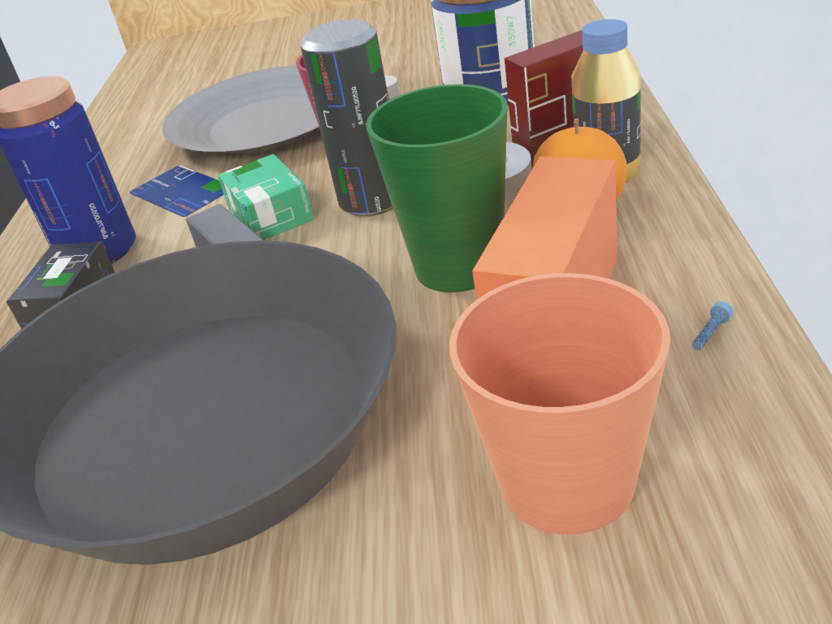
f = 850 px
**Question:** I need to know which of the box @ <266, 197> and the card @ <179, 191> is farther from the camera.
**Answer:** the card

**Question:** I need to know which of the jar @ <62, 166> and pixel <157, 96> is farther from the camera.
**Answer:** pixel <157, 96>

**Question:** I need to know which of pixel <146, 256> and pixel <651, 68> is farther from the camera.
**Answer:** pixel <651, 68>

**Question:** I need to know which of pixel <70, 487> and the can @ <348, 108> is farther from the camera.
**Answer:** the can @ <348, 108>

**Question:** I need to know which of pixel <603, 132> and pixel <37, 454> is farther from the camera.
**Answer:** pixel <603, 132>

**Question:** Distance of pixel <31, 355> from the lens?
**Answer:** 0.506 m

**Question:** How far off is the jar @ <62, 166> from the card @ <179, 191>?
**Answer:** 0.143 m

